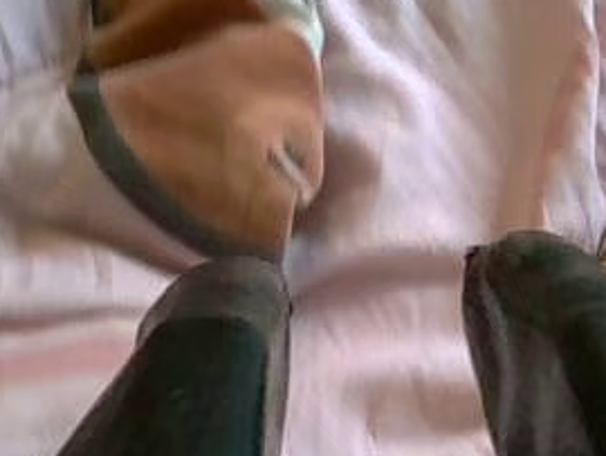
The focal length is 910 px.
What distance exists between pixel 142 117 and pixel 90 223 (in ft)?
0.11

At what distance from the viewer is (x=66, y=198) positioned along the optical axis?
26.2cm

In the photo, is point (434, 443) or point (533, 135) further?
point (533, 135)

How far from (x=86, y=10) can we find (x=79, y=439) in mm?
276

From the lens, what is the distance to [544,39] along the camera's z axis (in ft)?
1.10

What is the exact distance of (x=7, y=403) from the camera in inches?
8.65

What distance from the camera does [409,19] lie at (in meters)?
0.33

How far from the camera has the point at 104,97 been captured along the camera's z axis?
0.27 metres

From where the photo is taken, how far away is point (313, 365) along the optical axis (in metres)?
0.27

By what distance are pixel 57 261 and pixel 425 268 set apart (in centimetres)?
11.9

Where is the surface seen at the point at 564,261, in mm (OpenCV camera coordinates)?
(26, 3, 88)

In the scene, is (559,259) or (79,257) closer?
(559,259)

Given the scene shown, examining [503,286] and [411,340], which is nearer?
[503,286]

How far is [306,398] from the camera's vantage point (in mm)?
259

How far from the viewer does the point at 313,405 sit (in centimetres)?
25.8

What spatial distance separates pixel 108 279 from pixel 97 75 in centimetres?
6.8

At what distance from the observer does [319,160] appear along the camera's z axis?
28.1 centimetres

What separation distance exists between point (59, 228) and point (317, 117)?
0.08m

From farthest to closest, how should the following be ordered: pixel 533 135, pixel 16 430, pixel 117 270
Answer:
pixel 533 135 → pixel 117 270 → pixel 16 430

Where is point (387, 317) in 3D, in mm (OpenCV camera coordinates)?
(27, 29, 290)

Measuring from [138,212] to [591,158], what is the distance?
161 mm

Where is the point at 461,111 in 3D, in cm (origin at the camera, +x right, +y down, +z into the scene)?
(5.7, -4.2, 32.6)

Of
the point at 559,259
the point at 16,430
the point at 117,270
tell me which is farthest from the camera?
the point at 117,270
